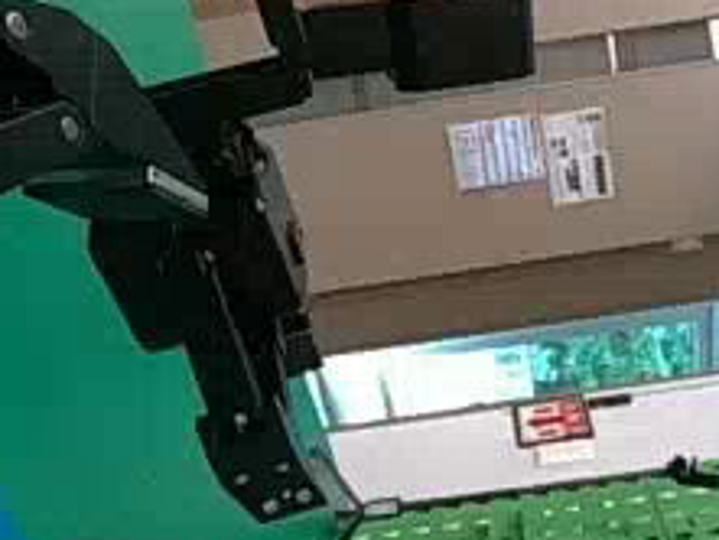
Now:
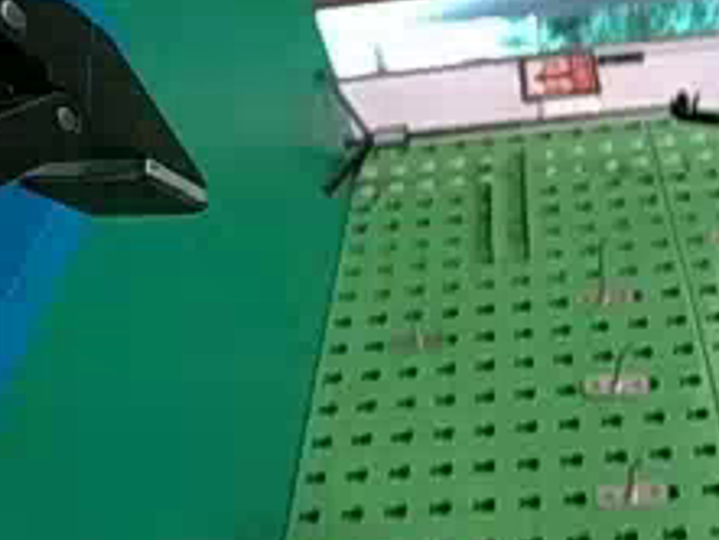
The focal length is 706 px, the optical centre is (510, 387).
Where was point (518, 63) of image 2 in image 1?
[512, 408]
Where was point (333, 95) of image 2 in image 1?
[325, 467]
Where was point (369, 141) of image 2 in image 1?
[361, 512]
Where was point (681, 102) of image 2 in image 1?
[679, 465]
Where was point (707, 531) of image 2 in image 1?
out of view
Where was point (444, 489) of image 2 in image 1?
out of view
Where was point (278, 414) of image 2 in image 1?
out of view
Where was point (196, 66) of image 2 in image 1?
[174, 491]
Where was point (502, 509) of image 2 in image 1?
out of view
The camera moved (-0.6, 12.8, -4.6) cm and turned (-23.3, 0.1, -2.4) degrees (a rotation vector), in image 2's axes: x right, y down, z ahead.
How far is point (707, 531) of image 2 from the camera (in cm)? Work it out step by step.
Match in image 1: out of view, so can't triangulate
Depth by eye ≈ 72.6 cm
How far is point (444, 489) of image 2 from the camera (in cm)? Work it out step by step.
Match in image 1: out of view, so can't triangulate
Depth by eye ≈ 79.2 cm
